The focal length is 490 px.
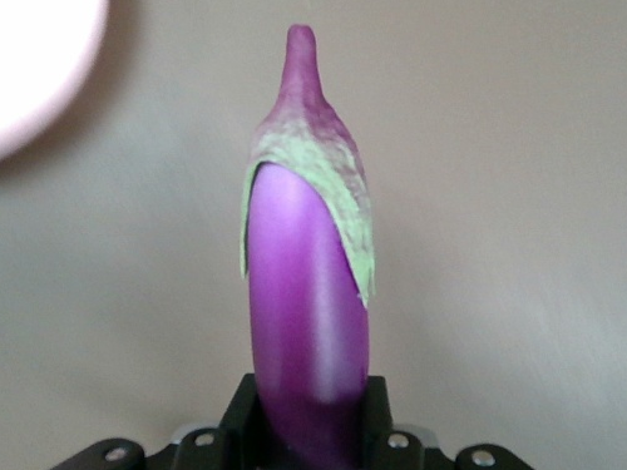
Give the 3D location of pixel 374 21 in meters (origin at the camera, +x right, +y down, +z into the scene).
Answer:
(0.034, -0.120, 0.271)

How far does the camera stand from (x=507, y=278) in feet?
0.86

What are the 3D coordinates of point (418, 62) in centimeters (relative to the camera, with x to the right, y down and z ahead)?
(5.9, -9.7, 26.9)

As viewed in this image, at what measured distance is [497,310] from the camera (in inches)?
10.31

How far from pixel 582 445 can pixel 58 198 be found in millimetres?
317

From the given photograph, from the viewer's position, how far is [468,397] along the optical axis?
0.26 metres

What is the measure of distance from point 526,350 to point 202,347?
0.581ft

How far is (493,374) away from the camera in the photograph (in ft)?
0.85

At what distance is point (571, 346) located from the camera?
0.26m

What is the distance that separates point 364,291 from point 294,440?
0.134ft

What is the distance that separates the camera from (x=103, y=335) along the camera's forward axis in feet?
0.88

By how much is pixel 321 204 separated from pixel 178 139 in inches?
7.27

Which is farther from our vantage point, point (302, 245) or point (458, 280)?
point (458, 280)

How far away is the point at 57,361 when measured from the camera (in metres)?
0.27

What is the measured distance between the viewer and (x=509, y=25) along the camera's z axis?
0.27 metres

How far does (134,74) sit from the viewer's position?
0.27m

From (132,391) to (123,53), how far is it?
184 mm

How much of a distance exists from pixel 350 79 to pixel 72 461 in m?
0.22

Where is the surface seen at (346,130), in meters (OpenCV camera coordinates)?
(0.009, -0.026, 0.123)
